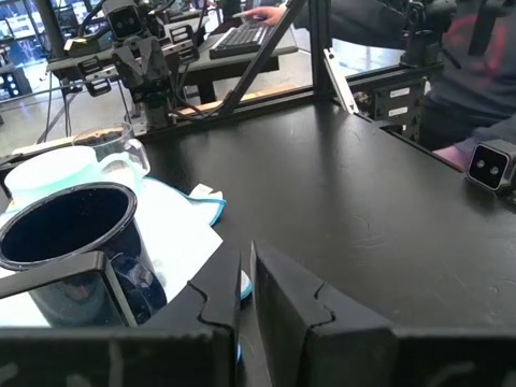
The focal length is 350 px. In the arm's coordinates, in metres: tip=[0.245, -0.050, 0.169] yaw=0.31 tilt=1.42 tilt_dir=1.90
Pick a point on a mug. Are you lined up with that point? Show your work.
Mug: at (77, 221)
Spot straight below the gripper: below the image
Gap right in the image ≈ -0.138 m
Gap up in the image ≈ 0.159 m
Image right, in the arm's axes = (cos(yaw), sin(yaw)) = (cos(0.31), sin(0.31)) = (0.952, 0.305)
Image up, in the arm's axes = (-sin(yaw), cos(yaw)) = (-0.305, 0.952)
Move = gap right * image right + gap up * image up = -0.138 * (0.952, 0.305) + 0.159 * (-0.305, 0.952) = (-0.180, 0.109) m
Goal = tip + move = (0.245, -0.050) + (-0.180, 0.109) = (0.065, 0.059) m
Length of the move = sqrt((-0.180)^2 + 0.109^2) = 0.210 m
Lined up (within 0.02 m)? 0.210 >= 0.02, so no
